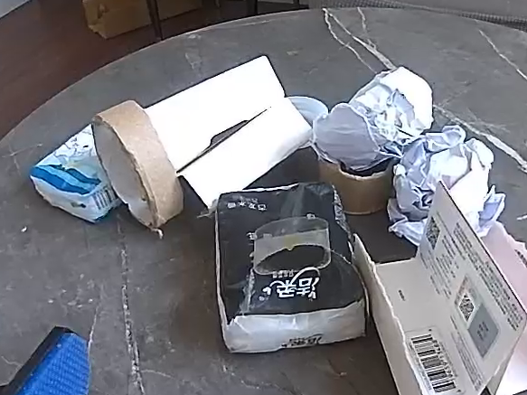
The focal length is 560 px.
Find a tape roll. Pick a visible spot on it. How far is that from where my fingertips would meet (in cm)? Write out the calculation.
Where the fingertips would meet: pixel (316, 317), depth ≈ 12.9 cm
Tape roll: pixel (139, 169), depth ≈ 23.2 cm
Ahead = object depth - fingertip depth = 23.2 - 12.9 = 10.3 cm
Right of the fingertips ≈ -7.5 cm
Down from the fingertips ≈ -3.4 cm
Straight-line distance = √(ahead² + right² + down²) = √(10.3² + (-7.5)² + (-3.4)²) = 13.2 cm
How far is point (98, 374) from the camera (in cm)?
19.6
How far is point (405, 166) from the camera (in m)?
0.24
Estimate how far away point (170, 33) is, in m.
1.74
